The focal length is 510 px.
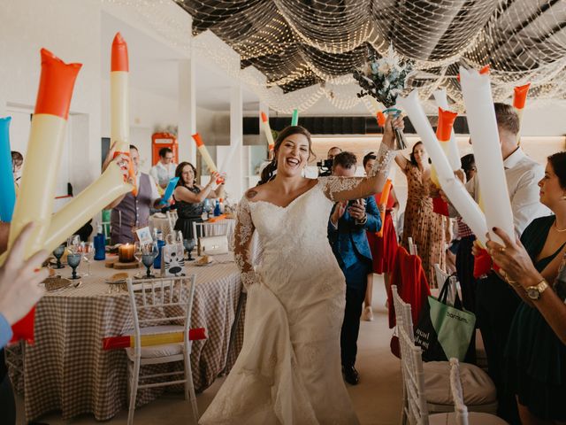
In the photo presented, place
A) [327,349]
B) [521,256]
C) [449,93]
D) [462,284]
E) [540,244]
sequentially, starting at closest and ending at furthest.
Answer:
[521,256] < [540,244] < [327,349] < [462,284] < [449,93]

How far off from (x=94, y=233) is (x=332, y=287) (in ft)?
13.4

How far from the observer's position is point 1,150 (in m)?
0.87

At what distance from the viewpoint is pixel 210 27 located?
7402 mm

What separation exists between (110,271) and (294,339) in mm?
1572

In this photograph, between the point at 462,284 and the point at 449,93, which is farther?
the point at 449,93

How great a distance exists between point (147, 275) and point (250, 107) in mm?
12242

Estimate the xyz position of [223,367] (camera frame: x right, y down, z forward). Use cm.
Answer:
(-41, 107, 352)

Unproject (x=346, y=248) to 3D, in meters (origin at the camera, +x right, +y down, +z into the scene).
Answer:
(0.42, 0.24, 3.40)

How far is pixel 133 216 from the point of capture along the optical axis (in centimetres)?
479

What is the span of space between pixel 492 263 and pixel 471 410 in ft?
1.97

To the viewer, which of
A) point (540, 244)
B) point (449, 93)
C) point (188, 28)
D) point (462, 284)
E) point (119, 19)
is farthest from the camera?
point (449, 93)

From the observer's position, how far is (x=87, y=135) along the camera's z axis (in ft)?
18.3

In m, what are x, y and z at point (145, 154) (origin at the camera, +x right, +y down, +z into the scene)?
(-3.11, -1.31, 11.50)

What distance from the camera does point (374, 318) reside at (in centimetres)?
511

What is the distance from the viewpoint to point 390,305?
3695 mm

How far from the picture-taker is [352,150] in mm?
15227

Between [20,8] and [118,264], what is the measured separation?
268 cm

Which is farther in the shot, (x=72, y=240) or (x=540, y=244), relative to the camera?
(x=72, y=240)

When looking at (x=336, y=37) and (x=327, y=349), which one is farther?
(x=336, y=37)

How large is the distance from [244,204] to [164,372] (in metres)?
1.41

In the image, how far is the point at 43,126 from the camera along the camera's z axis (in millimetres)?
678

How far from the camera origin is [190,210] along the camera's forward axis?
17.4ft
